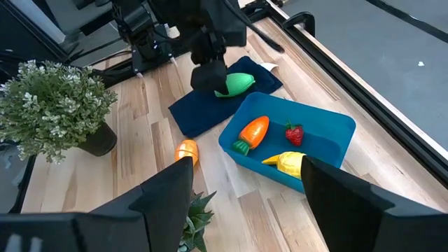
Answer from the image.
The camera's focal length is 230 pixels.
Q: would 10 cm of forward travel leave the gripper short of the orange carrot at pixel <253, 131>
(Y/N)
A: Y.
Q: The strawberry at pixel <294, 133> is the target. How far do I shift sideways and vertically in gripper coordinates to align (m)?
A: 0.102 to the right and 0.093 down
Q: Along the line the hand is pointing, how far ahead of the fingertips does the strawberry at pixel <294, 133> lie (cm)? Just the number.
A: 26.6
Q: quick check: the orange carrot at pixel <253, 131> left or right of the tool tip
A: right
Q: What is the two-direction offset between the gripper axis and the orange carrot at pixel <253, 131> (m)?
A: 0.034 to the right and 0.096 down
